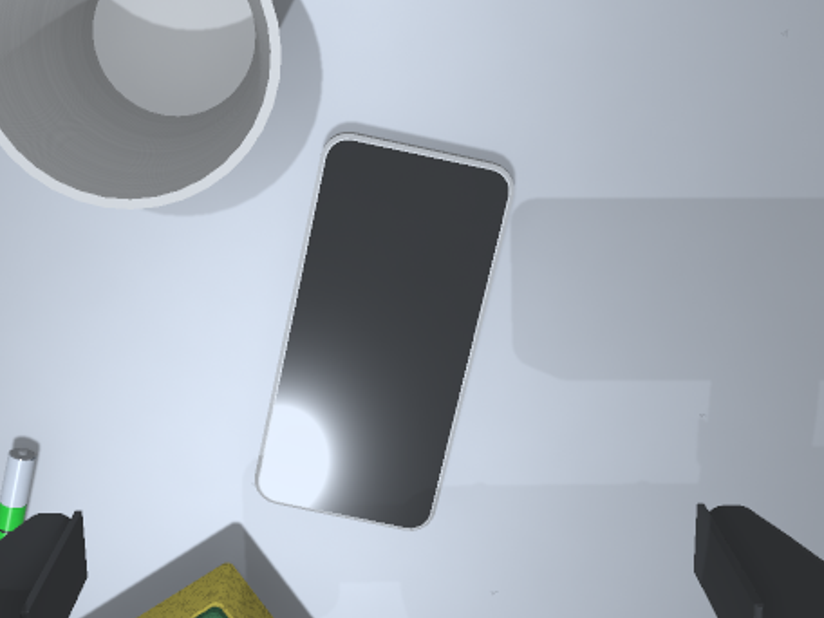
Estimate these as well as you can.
Q: Aligning with the cup. Lateral correction? Vertical correction? Reply in plain English.
A: Shift it 9.2 cm to the left and 5.3 cm up.
Q: How big is the gap between the gripper tips and the phone? Reply in plain English.
A: I estimate 25.4 cm.
Q: Exercise: find the lateral displacement from the fingertips to the battery. Reply in plain English.
A: Looks like 14.0 cm to the left.
Q: How far are the pincers' tips from the spot at pixel 35,293? Reply in plain English.
A: About 29.3 cm from the spot at pixel 35,293.
Q: how much further forward from the jaw tips to the cup
Reply in plain English.
A: 25.5 cm in the pointing direction.
Q: Compute the distance along the gripper's forward axis from the finger tips to the battery. Reply in plain English.
A: Roughly 24.9 cm.
